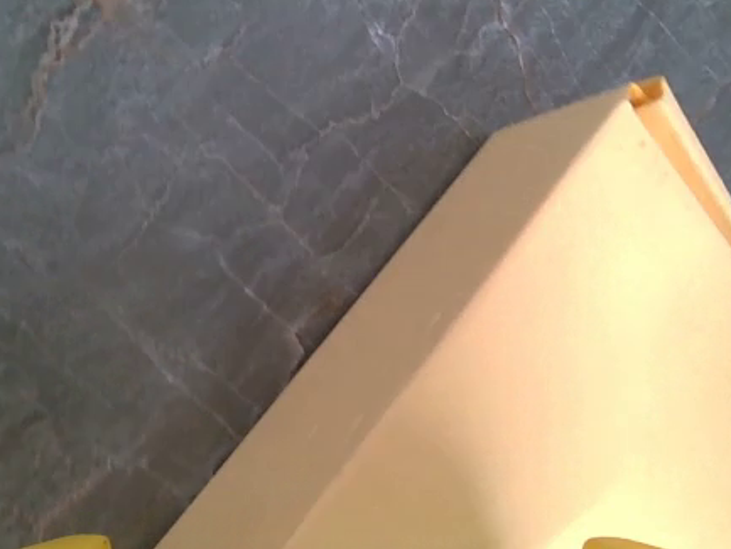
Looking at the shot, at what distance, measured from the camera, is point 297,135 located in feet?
0.432

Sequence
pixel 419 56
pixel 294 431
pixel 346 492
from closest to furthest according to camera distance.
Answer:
pixel 346 492 → pixel 294 431 → pixel 419 56

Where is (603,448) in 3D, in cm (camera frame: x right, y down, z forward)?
(3.9, 2.8, 10.7)

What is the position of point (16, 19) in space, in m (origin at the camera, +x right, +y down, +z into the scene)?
(-0.056, -0.041, 0.107)

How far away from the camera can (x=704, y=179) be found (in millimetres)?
120

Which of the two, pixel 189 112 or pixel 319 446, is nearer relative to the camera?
pixel 319 446

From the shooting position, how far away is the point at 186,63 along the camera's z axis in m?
0.121

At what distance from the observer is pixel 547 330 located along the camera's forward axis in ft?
0.343

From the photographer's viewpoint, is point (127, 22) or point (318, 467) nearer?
point (318, 467)

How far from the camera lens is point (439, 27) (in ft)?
0.486

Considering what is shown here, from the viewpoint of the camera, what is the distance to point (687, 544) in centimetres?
11.6

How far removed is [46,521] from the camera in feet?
0.356

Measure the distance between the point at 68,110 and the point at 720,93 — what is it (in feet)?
0.574

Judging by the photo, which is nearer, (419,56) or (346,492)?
(346,492)

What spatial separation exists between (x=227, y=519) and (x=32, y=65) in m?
0.080

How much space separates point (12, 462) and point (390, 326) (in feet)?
0.221

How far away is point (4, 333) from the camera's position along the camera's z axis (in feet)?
0.347

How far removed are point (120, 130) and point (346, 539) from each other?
0.255 ft

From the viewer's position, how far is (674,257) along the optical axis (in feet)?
0.384

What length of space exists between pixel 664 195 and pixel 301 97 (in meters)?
0.069

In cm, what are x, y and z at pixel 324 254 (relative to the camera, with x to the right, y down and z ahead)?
(-0.8, -0.4, 13.5)

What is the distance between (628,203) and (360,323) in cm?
5.1

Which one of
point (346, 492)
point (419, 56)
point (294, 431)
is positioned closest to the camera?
point (346, 492)
